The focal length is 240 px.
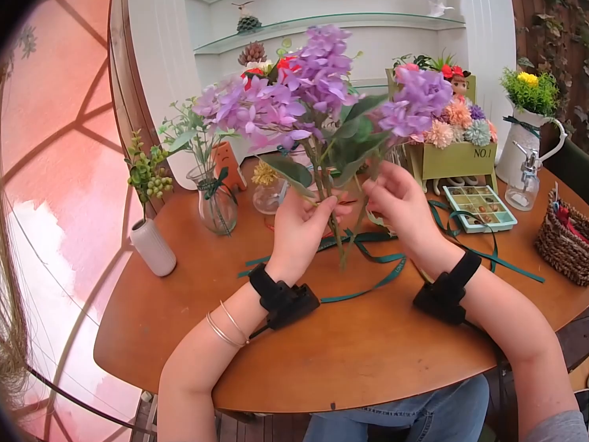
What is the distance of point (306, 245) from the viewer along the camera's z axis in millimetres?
251

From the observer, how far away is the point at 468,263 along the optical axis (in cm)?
19.8

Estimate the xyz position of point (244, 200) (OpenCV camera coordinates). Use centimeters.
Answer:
(-13.0, -5.4, 61.6)

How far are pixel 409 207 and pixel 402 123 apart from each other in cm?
9.1

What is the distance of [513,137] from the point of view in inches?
14.89

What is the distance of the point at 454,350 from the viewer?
21.3cm

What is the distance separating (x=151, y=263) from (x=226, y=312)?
243 millimetres

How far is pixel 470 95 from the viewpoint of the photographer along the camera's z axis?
393 millimetres

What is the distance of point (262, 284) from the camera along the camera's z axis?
9.65 inches

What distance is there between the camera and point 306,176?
0.868 feet

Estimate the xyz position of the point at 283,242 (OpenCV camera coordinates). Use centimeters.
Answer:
(-1.2, 2.3, 25.3)

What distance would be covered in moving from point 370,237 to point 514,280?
261 millimetres

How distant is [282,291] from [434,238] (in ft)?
0.55

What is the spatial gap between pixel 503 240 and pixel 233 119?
0.47 metres

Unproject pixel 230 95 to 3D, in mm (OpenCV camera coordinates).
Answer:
(-63, -116, 199)

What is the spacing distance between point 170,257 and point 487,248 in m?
0.58

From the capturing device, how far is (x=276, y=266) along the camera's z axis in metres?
0.25

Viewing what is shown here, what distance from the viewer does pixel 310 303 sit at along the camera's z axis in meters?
0.29
